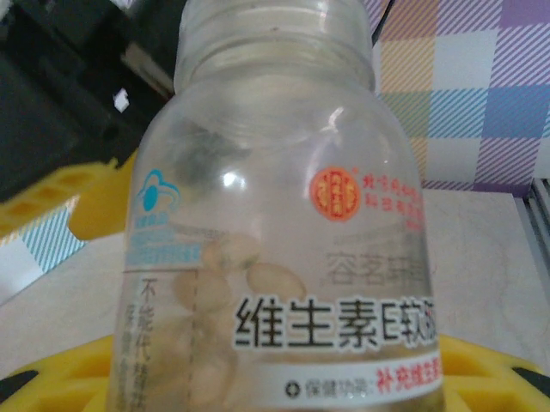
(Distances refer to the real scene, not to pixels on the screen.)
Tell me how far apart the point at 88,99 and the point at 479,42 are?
0.623m

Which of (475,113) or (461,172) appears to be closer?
(475,113)

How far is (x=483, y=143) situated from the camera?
0.600 m

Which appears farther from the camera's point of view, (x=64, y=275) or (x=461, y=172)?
(x=461, y=172)

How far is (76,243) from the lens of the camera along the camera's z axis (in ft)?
2.015

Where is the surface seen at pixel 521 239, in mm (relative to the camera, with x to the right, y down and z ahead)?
(349, 46, 464)

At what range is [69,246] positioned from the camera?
0.602 m

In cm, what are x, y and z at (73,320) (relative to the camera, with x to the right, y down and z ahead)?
(-26.9, 15.5, 45.7)

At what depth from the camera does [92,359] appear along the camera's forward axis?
0.217ft

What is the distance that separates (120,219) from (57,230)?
0.502 metres

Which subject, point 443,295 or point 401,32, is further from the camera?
point 401,32

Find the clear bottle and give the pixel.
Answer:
(275, 223)

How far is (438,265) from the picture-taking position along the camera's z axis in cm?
44.5

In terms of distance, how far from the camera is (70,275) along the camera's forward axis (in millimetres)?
552

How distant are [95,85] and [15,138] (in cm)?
3.0

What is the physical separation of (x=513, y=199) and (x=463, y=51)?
0.843ft

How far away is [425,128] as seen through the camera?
629 millimetres

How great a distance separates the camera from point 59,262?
587 mm

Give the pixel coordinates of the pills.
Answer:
(258, 279)
